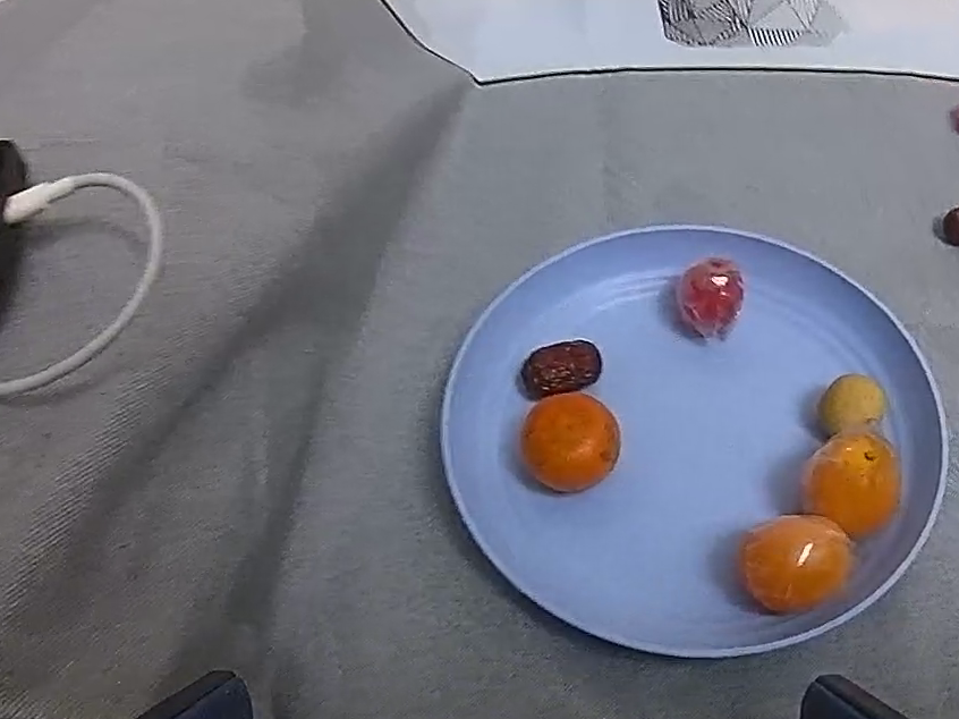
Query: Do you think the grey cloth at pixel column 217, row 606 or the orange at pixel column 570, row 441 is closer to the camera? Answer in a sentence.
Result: Out of the grey cloth at pixel column 217, row 606 and the orange at pixel column 570, row 441, closest to the camera is the grey cloth.
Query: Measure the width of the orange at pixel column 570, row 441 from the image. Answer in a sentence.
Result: The true width of the orange at pixel column 570, row 441 is 3.8 centimetres.
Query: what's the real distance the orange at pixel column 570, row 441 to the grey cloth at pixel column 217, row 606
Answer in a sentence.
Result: The Euclidean distance from the orange at pixel column 570, row 441 to the grey cloth at pixel column 217, row 606 measures 14.1 centimetres.
